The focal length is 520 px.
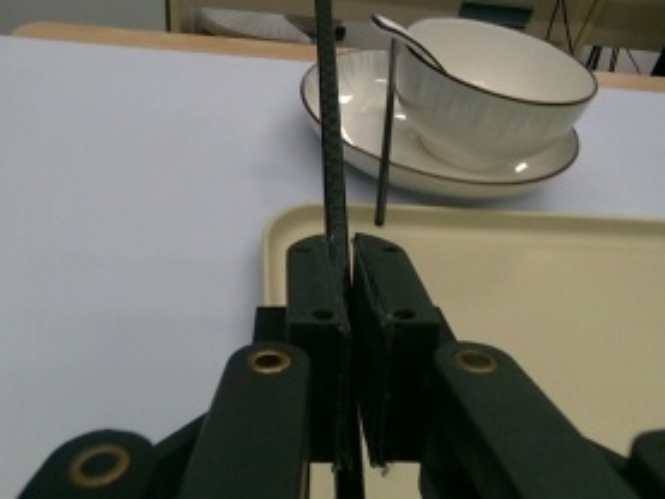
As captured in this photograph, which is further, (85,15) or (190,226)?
(85,15)

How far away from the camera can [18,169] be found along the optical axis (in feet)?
0.909

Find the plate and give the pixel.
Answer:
(486, 178)

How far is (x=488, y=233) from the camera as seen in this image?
29.6 cm

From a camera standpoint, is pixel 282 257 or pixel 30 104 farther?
pixel 30 104

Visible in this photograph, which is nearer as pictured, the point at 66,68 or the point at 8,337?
the point at 8,337

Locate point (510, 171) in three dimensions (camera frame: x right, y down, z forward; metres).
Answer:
(0.104, -0.046, 0.318)

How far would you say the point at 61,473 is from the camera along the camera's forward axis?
0.169 ft

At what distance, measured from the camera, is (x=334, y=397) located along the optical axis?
0.260 feet

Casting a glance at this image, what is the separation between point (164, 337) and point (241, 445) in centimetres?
16.9

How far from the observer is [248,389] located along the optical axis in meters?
0.064

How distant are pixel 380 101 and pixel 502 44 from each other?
0.291 feet

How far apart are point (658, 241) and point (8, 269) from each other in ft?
1.144

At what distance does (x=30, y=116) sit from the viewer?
0.318m

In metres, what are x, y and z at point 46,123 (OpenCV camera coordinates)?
(-0.181, -0.080, 0.315)

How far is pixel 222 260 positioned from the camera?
251 millimetres

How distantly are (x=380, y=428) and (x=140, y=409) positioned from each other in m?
0.135

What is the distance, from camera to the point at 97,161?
294 millimetres
